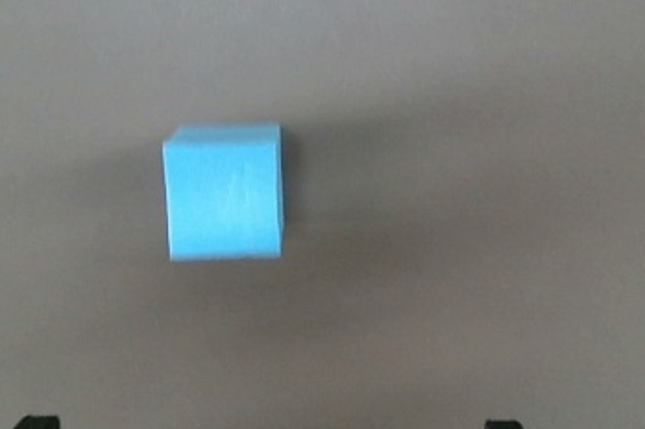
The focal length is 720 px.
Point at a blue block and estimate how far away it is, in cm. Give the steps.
Position in the image: (222, 193)
Endpoints: (164, 194), (283, 190)
Size in the image = sqrt((283 - 164)^2 + (194 - 190)^2) = 119 px
True size: about 6.3 cm
Distance = focal length * true size / size in the image = 720 * 6.3 / 119 = 38.1 cm
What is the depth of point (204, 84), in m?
0.42
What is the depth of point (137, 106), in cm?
42.3
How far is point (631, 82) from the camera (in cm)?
42.7
